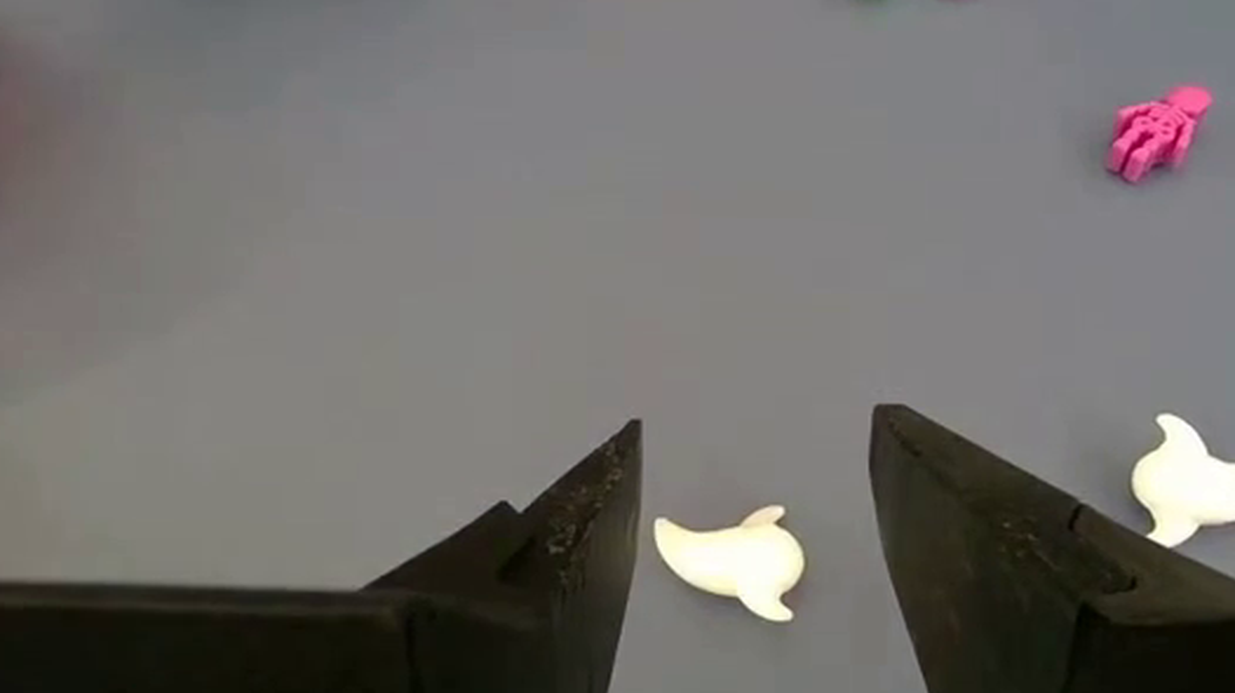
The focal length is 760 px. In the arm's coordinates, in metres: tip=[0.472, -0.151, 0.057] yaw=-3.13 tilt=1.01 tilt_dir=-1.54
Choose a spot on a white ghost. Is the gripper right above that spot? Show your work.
White ghost: at (731, 562)
Spot straight below the gripper: (727, 563)
Offset right in the image ≈ 0.001 m
Offset up in the image ≈ 0.000 m
Image right, in the arm's axes = (cos(yaw), sin(yaw)) = (cos(-3.13), sin(-3.13)) = (-1.000, -0.012)
Image up, in the arm's axes = (-sin(yaw), cos(yaw)) = (0.012, -1.000)
Move = offset right · image right + offset up · image up = 0.001 · (-1.000, -0.012) + 0.000 · (0.012, -1.000) = (-0.001, 0.000) m
Target = tip + move = (0.472, -0.151) + (-0.001, 0.000) = (0.471, -0.151) m
Length of the move = √((-0.001)² + 0.000²) = 0.001 m
Lined up (within 0.02 m)? 0.001 < 0.02, so yes
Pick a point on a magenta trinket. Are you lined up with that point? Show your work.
Magenta trinket: at (1153, 130)
Spot straight below the gripper: (727, 563)
Offset right in the image ≈ 0.120 m
Offset up in the image ≈ 0.112 m
Image right, in the arm's axes = (cos(yaw), sin(yaw)) = (cos(-3.13), sin(-3.13)) = (-1.000, -0.012)
Image up, in the arm's axes = (-sin(yaw), cos(yaw)) = (0.012, -1.000)
Move = offset right · image right + offset up · image up = 0.120 · (-1.000, -0.012) + 0.112 · (0.012, -1.000) = (-0.119, -0.113) m
Target = tip + move = (0.472, -0.151) + (-0.119, -0.113) = (0.353, -0.264) m
Length of the move = √((-0.119)² + (-0.113)²) = 0.164 m
Lined up (within 0.02 m)? 0.164 ≥ 0.02, so no
